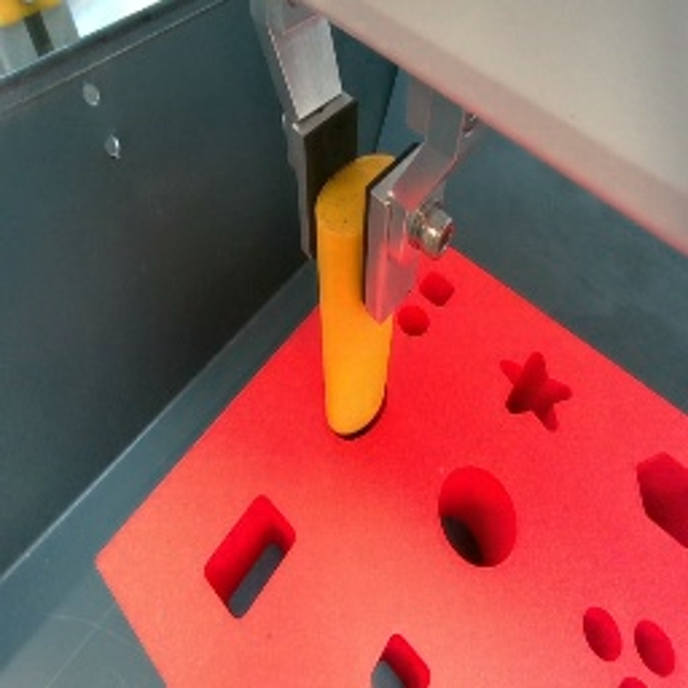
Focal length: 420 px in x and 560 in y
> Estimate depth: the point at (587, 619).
17.6 cm.
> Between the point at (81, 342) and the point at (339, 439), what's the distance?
14.0 cm.
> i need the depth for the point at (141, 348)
24.4 cm.
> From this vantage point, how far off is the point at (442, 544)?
18.2 cm.
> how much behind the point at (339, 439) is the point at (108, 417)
3.5 cm.
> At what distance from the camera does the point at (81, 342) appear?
21.8 cm.
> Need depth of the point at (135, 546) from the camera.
17.8 cm.
